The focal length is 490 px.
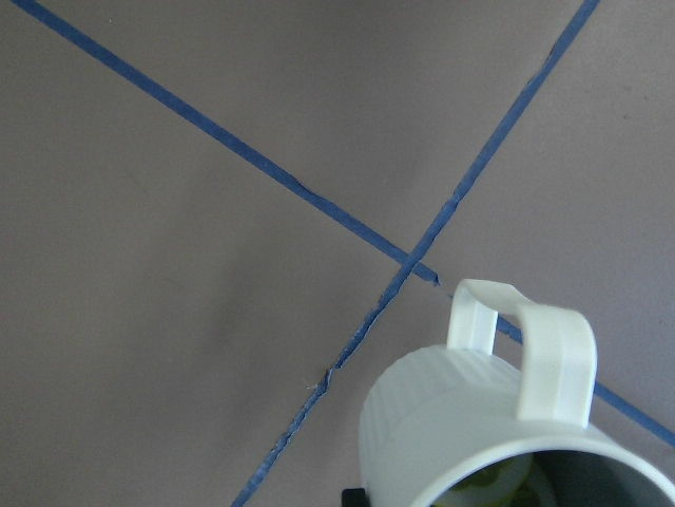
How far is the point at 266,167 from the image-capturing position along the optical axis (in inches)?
14.42

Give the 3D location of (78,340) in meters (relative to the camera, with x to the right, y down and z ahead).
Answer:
(-0.200, 0.065, 0.378)

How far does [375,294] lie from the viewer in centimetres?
38.5

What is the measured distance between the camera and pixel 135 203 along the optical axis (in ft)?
1.199

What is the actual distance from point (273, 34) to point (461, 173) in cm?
17.2

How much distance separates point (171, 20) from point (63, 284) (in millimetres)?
210

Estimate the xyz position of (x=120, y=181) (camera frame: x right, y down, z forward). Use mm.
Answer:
(-161, -56, 363)

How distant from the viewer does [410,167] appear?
0.371 metres

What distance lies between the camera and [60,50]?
0.348m

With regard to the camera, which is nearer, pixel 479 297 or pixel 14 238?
pixel 479 297

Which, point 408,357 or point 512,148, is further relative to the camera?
point 512,148

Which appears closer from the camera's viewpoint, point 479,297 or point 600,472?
point 600,472

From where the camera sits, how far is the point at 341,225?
0.376 meters

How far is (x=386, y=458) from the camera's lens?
14.0 cm

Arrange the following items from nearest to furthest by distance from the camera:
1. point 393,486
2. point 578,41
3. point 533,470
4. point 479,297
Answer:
point 393,486
point 533,470
point 479,297
point 578,41

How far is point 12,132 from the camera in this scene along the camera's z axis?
1.161 feet

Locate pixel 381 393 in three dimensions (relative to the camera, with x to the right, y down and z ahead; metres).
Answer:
(0.016, 0.050, 0.181)

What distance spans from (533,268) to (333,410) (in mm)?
195

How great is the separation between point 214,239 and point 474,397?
270 millimetres

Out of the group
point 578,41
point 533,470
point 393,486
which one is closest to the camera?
point 393,486

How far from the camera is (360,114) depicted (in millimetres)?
364

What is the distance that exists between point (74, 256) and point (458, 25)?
1.089ft

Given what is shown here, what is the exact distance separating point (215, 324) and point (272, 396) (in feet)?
0.242
